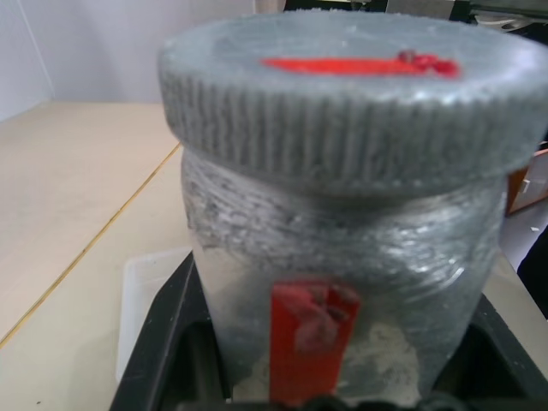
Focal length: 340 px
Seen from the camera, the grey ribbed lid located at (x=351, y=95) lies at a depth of 42mm.
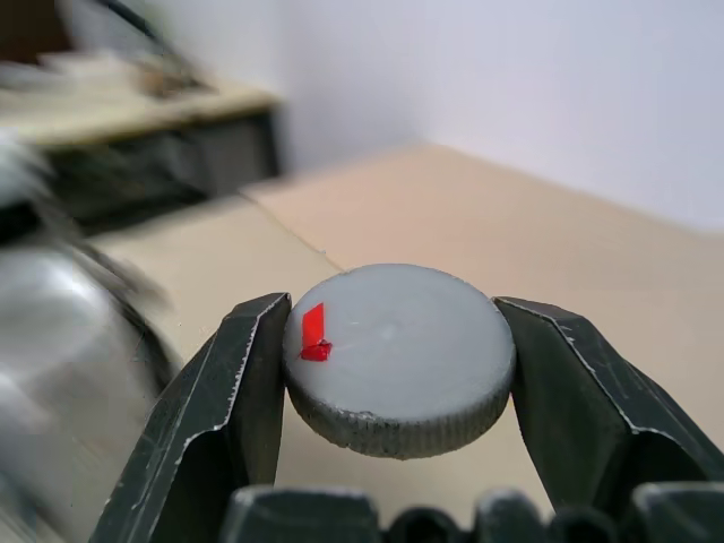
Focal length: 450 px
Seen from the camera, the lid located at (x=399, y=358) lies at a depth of 83mm.
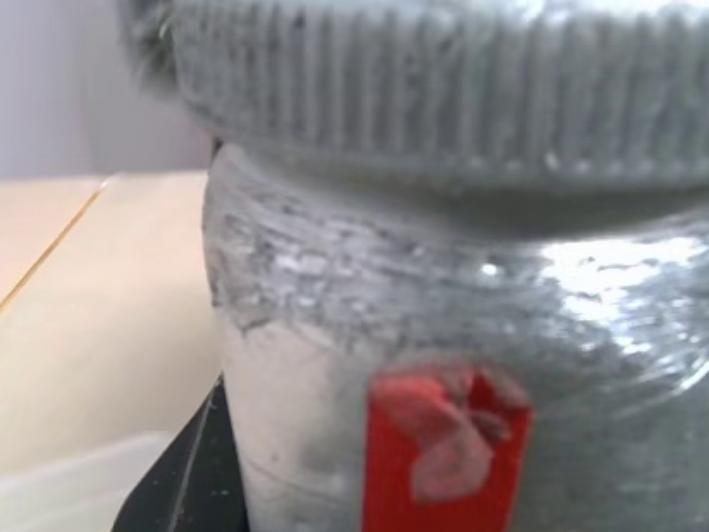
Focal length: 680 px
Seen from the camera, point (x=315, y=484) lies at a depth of 54mm.
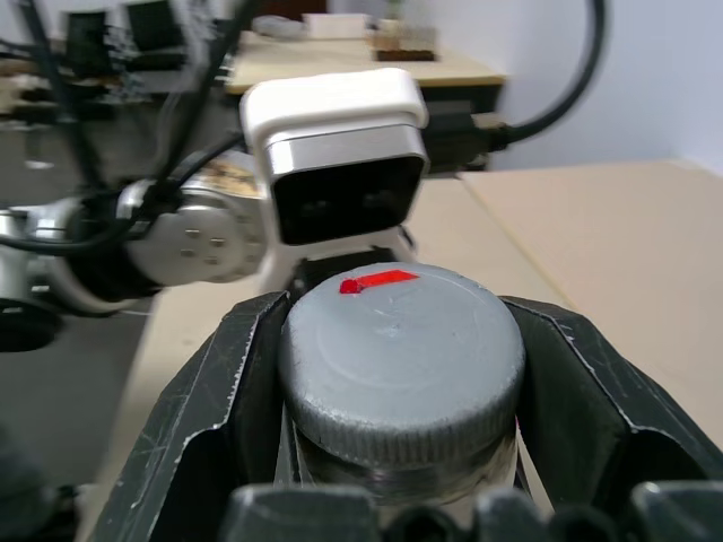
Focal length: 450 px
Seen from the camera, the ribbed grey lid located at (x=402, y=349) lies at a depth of 82mm.
